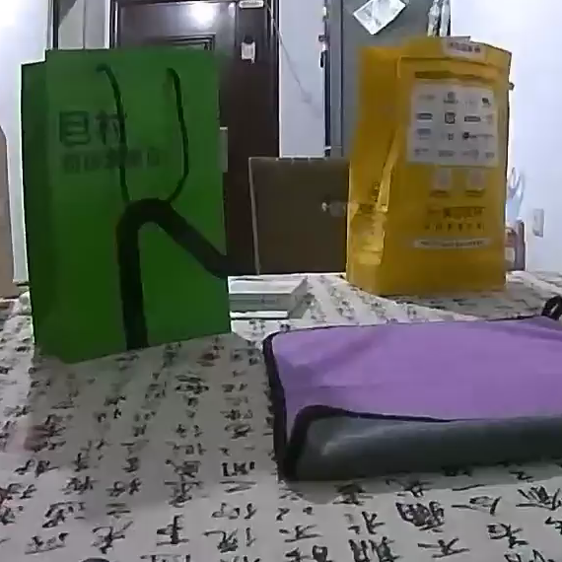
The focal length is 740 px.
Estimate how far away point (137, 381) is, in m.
0.55
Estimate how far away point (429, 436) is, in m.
0.40
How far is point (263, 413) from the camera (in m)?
0.48
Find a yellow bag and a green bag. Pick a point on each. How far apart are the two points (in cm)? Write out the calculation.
Yellow bag: at (430, 147), depth ≈ 81.2 cm
Green bag: at (123, 182), depth ≈ 59.7 cm
Difference in the image plane ≈ 30.1 cm
Depth difference = 81.2 - 59.7 = 21.5 cm
Total distance = sqrt(difference in the image plane^2 + depth difference^2) = sqrt(30.1^2 + 21.5^2) = 37.0 cm
